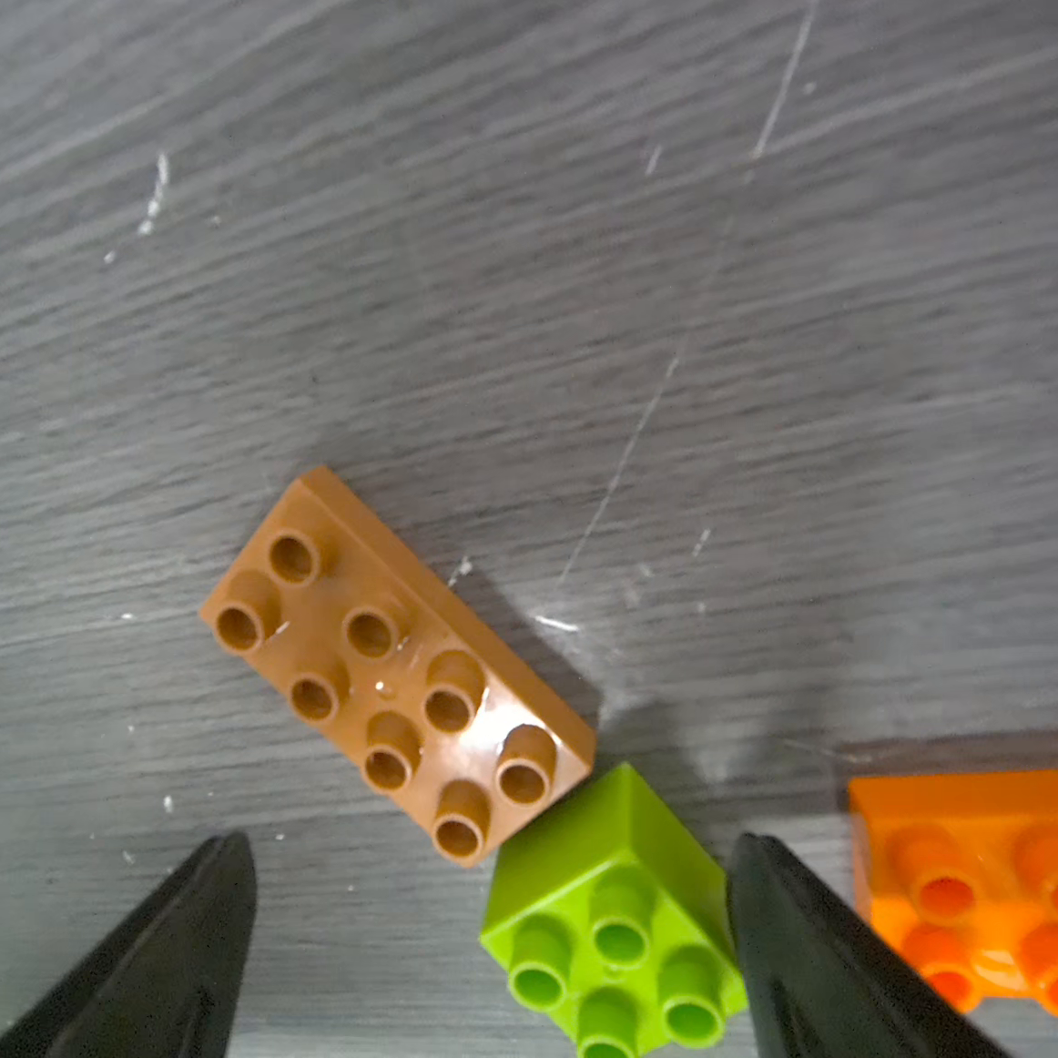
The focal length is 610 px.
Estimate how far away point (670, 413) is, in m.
0.09
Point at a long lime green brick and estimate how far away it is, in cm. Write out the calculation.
Position in the image: (604, 930)
Opposite edges: (534, 1010), (709, 856)
Apparent size = √((709 − 534)² + (1010 − 856)²) = 233 px
Physical size ≈ 3.6 cm
Distance = focal length × physical size ÷ apparent size = 610 × 3.6 ÷ 233 = 9.4 cm
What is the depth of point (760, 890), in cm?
8.3
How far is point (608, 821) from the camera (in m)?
0.10
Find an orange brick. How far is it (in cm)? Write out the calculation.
Position in the image: (330, 608)
Opposite edges: (330, 740), (464, 605)
Apparent size = √((464 − 330)² + (740 − 605)²) = 190 px
Physical size ≈ 3.3 cm
Distance = focal length × physical size ÷ apparent size = 610 × 3.3 ÷ 190 = 10.6 cm
